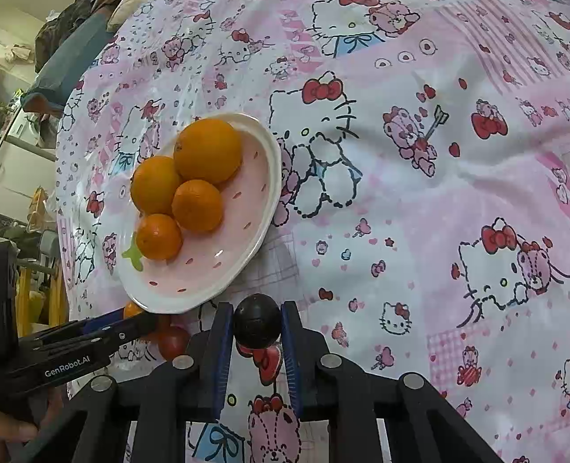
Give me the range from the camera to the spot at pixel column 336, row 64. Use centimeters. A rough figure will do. roughly 21 centimeters
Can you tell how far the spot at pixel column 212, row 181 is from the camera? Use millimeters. roughly 227 millimeters
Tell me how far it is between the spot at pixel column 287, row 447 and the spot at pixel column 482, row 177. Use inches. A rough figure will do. roughly 8 inches
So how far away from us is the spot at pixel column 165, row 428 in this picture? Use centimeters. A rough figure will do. roughly 5 centimeters
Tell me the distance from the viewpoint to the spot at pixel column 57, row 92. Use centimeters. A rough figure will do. roughly 36 centimeters
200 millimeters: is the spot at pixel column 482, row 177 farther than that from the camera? no
